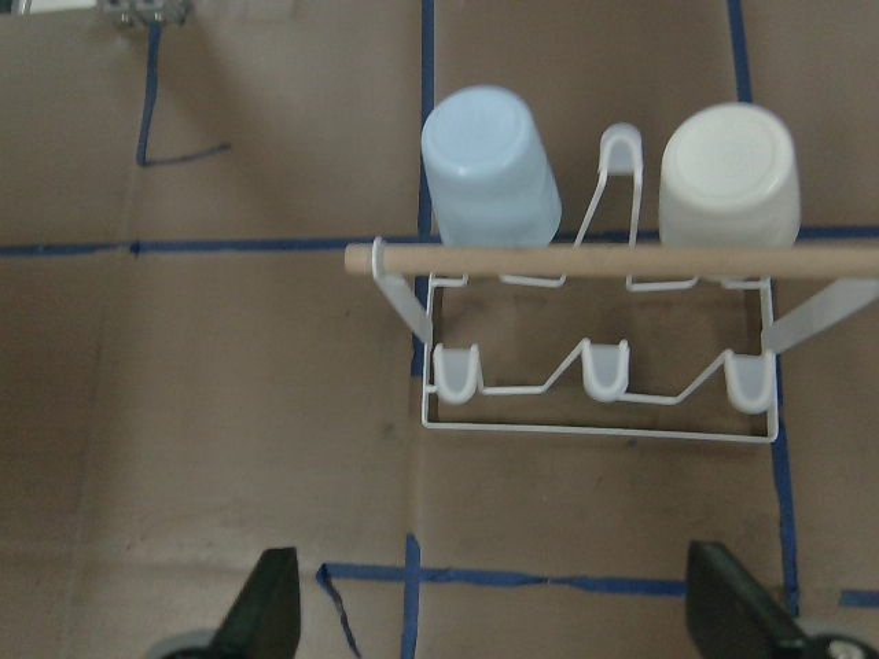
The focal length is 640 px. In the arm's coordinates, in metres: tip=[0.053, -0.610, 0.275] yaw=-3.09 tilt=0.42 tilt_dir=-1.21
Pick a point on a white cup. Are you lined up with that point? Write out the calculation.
White cup: pixel (728, 170)
Where the gripper would land: (521, 533)
Gap right in the picture ≈ 0.111 m
Gap up in the picture ≈ 0.168 m
Picture right, in the arm's axes = (cos(yaw), sin(yaw)) = (cos(-3.09), sin(-3.09)) = (-0.999, -0.052)
Picture up, in the arm's axes = (-sin(yaw), cos(yaw)) = (0.052, -0.999)
Move = gap right × picture right + gap up × picture up = 0.111 × (-0.999, -0.052) + 0.168 × (0.052, -0.999) = (-0.102, -0.174) m
Goal = tip + move = (0.053, -0.610) + (-0.102, -0.174) = (-0.049, -0.784) m
Length of the move = √((-0.102)² + (-0.174)²) = 0.202 m
Lined up (within 0.02 m)? 0.202 ≥ 0.02, so no
